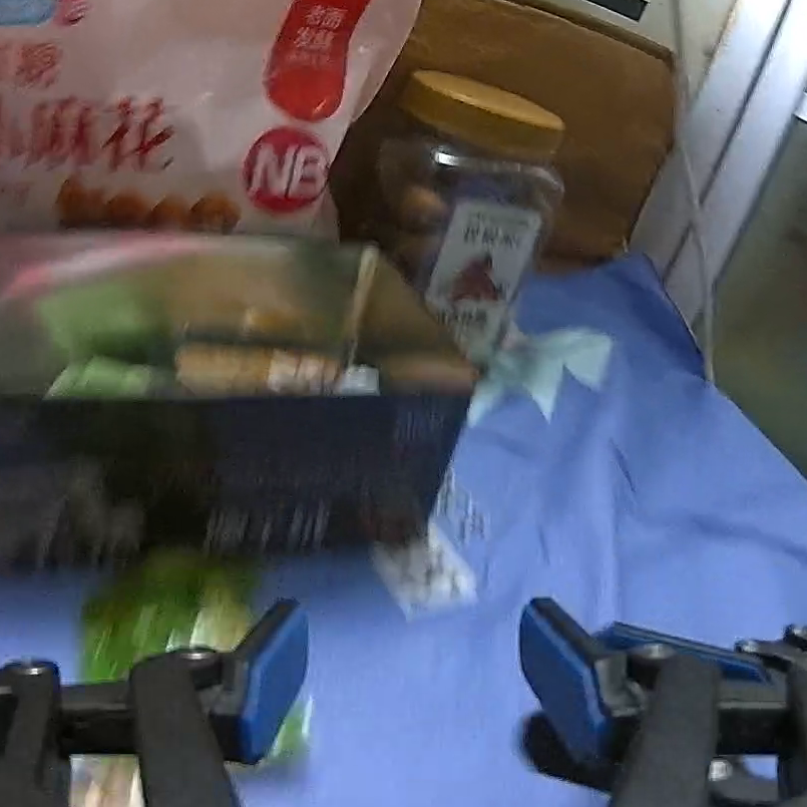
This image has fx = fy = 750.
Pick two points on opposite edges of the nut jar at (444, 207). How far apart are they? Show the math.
Actual size ≈ 9.6 cm
Edge pixels: (380, 181), (539, 246)
Size in the image = √((539 - 380)² + (246 - 181)²) = 172 px
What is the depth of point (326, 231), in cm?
37.3
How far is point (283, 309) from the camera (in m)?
0.36
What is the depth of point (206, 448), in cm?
24.4
